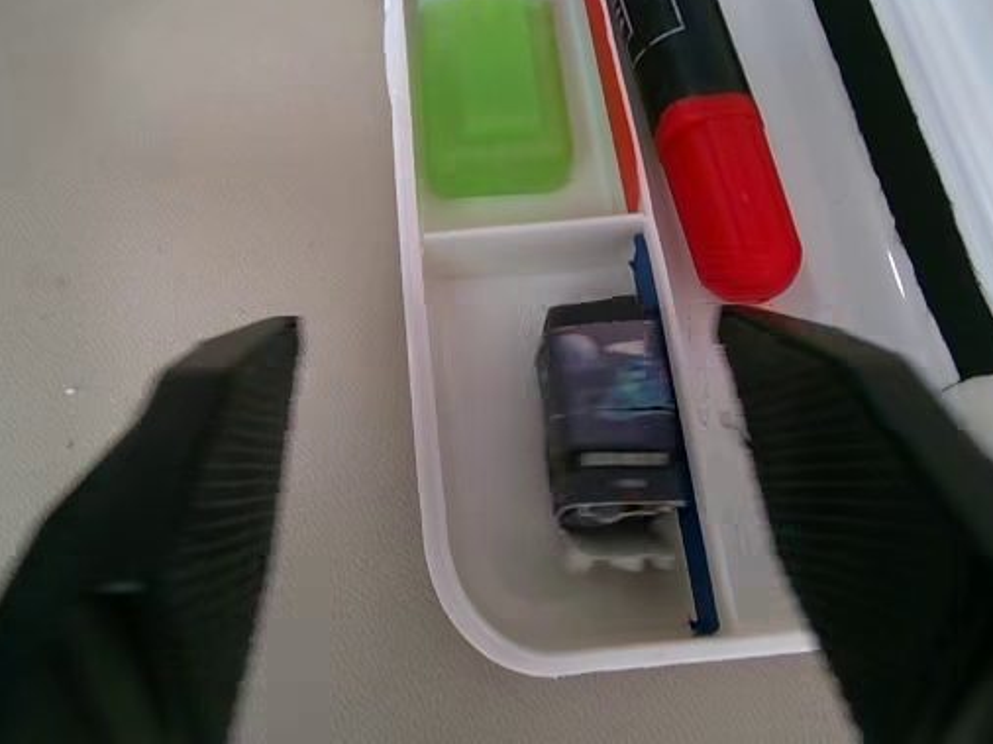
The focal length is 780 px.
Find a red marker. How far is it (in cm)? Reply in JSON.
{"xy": [691, 55], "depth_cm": 13.5}
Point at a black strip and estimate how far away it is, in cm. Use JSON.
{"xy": [868, 97], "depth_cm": 14.4}
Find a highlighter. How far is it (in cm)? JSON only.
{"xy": [487, 20], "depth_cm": 14.2}
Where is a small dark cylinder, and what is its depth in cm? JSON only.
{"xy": [607, 413], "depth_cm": 10.9}
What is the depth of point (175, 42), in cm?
15.6
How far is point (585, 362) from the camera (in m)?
0.113
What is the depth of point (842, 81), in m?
0.148
